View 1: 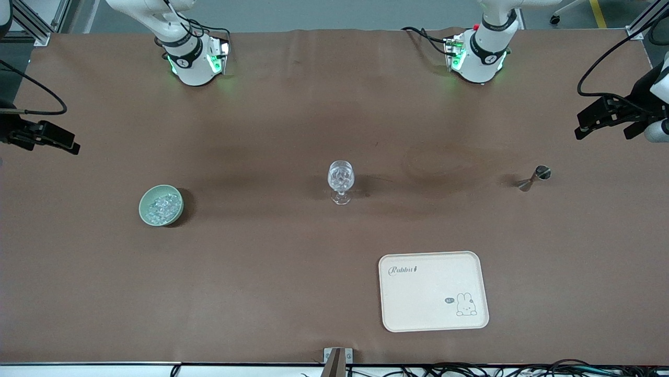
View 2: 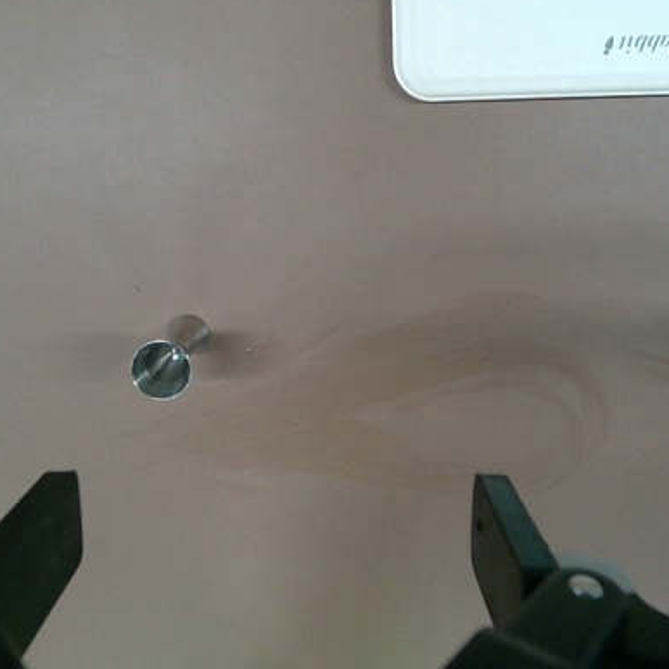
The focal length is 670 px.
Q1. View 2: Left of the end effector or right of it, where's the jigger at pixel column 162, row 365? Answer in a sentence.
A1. The answer is left.

